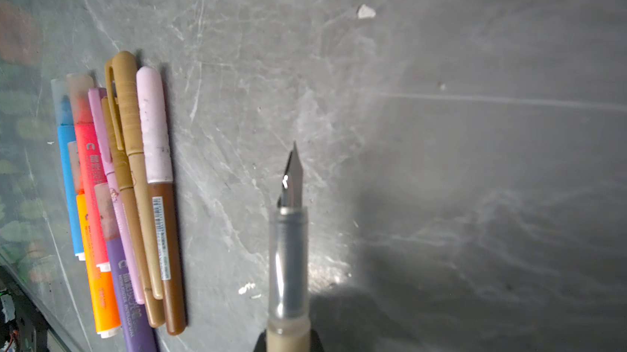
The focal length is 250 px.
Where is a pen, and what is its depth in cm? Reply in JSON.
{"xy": [151, 98], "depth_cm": 13.5}
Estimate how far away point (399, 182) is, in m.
0.08
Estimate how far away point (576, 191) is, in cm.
6.1
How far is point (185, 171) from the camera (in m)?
0.14
